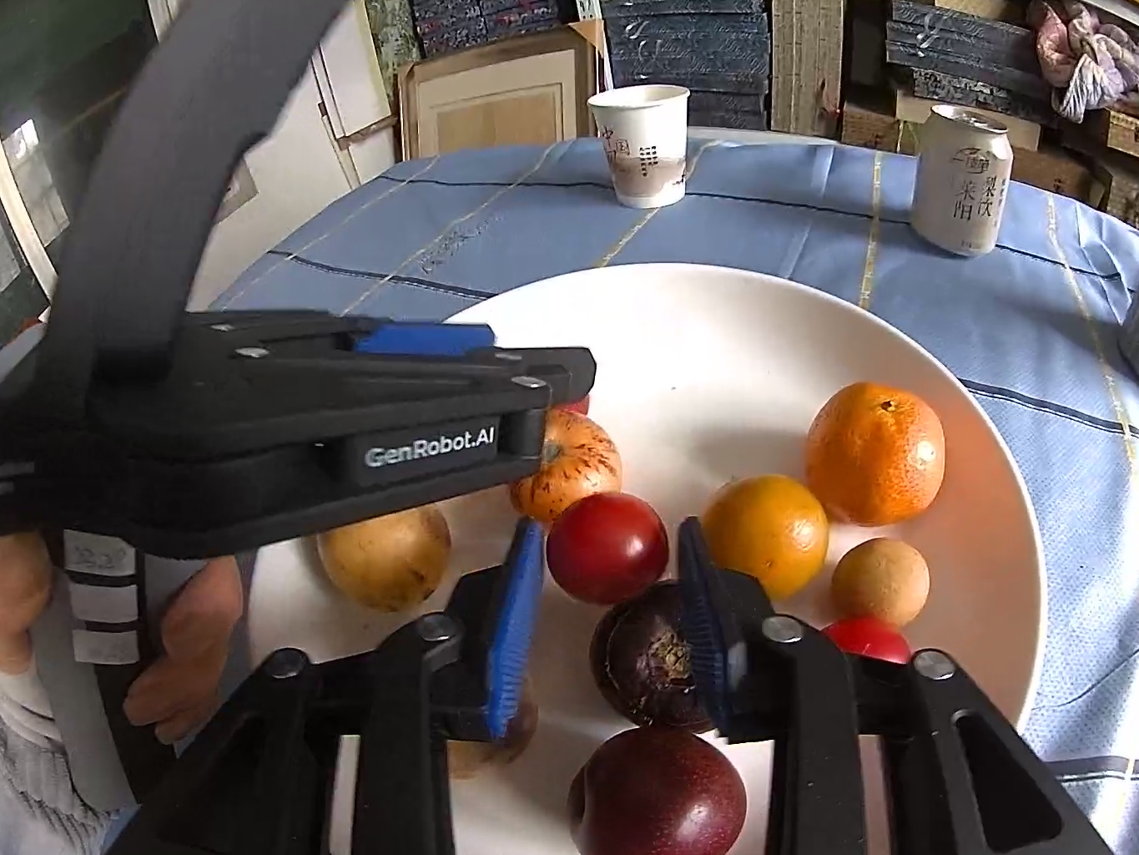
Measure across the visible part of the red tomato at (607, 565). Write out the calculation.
Actual size ≈ 2.8 cm
Endpoints: (607, 493), (607, 604)
Apparent size = 604 − 493 = 111 px
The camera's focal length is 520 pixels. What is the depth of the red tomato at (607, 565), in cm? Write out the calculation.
Distance from the camera = focal length × actual size ÷ apparent size = 520 × 2.8 ÷ 111 = 13.1 cm
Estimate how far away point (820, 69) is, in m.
0.906
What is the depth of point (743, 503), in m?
0.131
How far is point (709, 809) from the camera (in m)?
0.078
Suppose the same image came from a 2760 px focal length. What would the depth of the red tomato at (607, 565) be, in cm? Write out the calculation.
Distance from the camera = focal length × actual size ÷ apparent size = 2760 × 2.8 ÷ 111 = 69.6 cm
